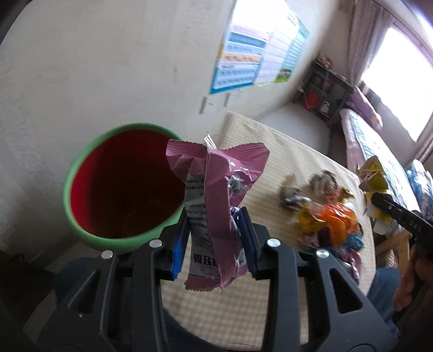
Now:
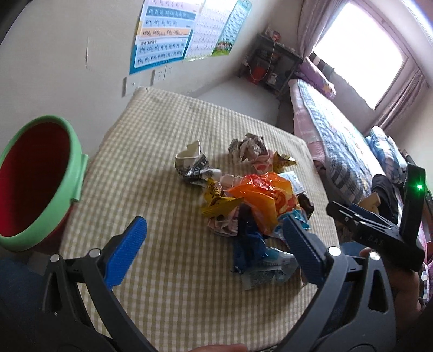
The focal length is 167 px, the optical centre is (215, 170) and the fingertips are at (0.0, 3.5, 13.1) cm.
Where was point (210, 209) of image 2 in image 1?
[307, 227]
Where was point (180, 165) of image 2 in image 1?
[281, 192]
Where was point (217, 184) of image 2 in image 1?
[310, 209]
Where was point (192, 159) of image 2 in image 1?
[291, 188]
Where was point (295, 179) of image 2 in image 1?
[354, 209]
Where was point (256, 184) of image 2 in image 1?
[334, 211]
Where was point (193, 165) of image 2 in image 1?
[292, 193]
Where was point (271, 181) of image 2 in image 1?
[342, 210]
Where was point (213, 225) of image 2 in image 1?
[303, 240]
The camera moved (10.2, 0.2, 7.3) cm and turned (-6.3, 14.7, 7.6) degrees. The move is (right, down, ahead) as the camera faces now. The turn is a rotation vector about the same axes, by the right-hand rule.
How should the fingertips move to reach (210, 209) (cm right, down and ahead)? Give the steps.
In image 1: (307, 227)
Lens distortion: too large to triangulate
Depth by eye ≈ 19.8 cm
Right of the camera = (x − centre x) × depth ÷ focal length = (210 − 215) × 19.8 ÷ 167 = -0.6 cm
Down from the camera = (y − centre y) × depth ÷ focal length = (209 − 170) × 19.8 ÷ 167 = 4.6 cm
Offset = (right, down, depth) − fingertips = (-0.6, 4.6, 19.8) − (0.0, 3.5, 13.1) = (-0.6, 1.1, 6.7) cm
Between the fingers? no
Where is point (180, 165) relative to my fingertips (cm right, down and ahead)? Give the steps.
In image 1: (281, 192)
Lens distortion: too large to triangulate
Depth by eye ≈ 24.6 cm
Right of the camera = (x − centre x) × depth ÷ focal length = (180 − 215) × 24.6 ÷ 167 = -5.2 cm
Down from the camera = (y − centre y) × depth ÷ focal length = (165 − 170) × 24.6 ÷ 167 = -0.7 cm
Offset = (right, down, depth) − fingertips = (-5.2, -0.7, 24.6) − (0.0, 3.5, 13.1) = (-5.2, -4.2, 11.5) cm
Between the fingers? no
